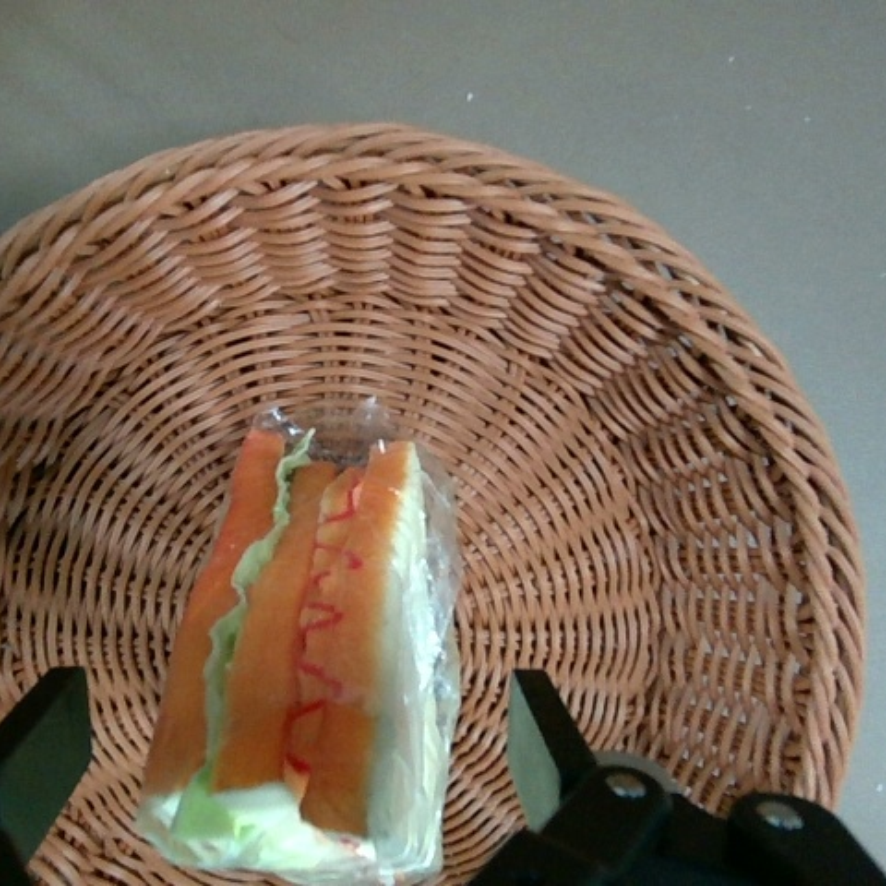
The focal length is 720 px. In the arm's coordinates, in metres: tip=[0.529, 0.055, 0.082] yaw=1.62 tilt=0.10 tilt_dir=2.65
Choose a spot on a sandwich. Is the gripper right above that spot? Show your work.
Sandwich: pixel (318, 645)
Going straight down, the gripper lands at: (304, 681)
Gap right in the image ≈ 0.003 m
Gap up in the image ≈ 0.017 m
Image right, in the arm's axes = (cos(yaw), sin(yaw)) = (cos(1.62), sin(1.62)) = (-0.049, 0.999)
Image up, in the arm's axes = (-sin(yaw), cos(yaw)) = (-0.999, -0.049)
Move = gap right × image right + gap up × image up = 0.003 × (-0.049, 0.999) + 0.017 × (-0.999, -0.049) = (-0.017, 0.002) m
Goal = tip + move = (0.529, 0.055) + (-0.017, 0.002) = (0.512, 0.057) m
Length of the move = √((-0.017)² + 0.002²) = 0.017 m
Lined up (within 0.02 m)? 0.017 < 0.02, so yes
